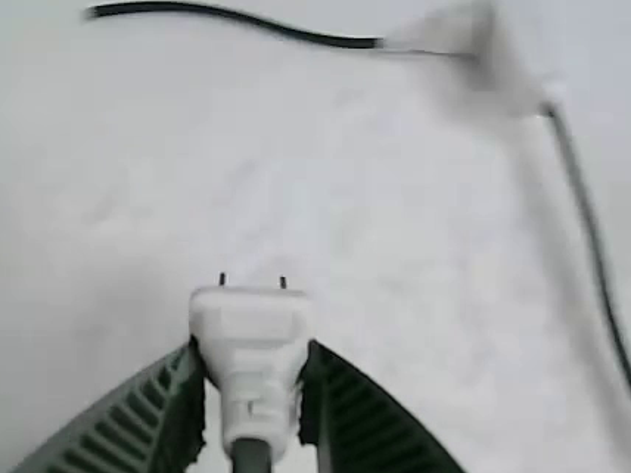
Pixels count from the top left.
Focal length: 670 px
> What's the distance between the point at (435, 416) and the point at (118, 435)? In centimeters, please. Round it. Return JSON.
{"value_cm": 12}
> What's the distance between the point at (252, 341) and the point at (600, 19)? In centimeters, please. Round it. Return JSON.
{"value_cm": 21}
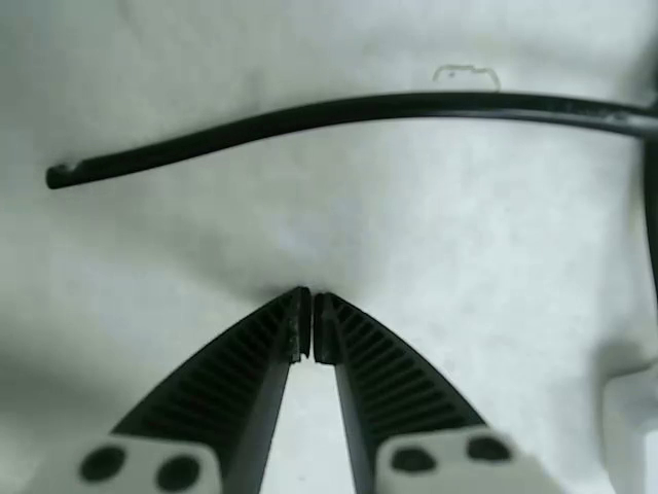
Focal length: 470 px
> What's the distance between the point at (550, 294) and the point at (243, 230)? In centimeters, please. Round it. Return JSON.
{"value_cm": 8}
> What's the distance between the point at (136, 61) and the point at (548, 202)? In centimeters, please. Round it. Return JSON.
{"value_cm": 9}
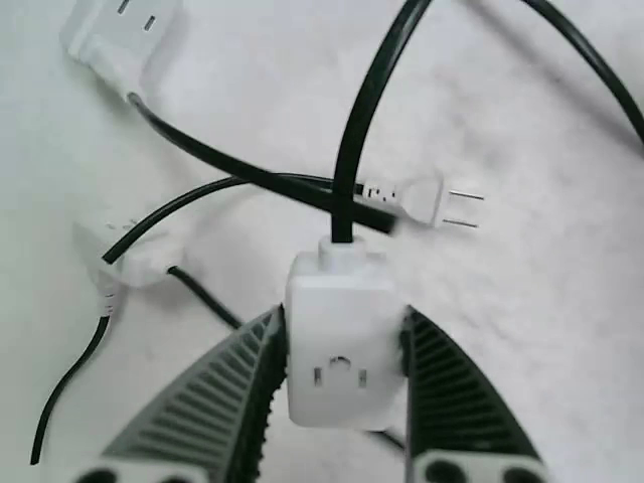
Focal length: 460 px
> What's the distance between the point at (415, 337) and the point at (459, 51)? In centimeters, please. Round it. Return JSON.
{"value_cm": 13}
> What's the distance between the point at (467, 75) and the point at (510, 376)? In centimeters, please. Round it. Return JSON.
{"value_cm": 15}
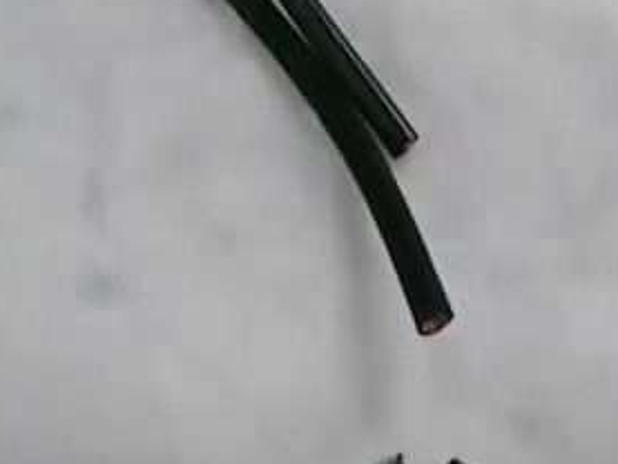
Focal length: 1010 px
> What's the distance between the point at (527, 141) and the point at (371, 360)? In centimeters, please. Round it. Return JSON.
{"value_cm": 4}
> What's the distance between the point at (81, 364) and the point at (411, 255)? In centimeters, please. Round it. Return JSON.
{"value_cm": 6}
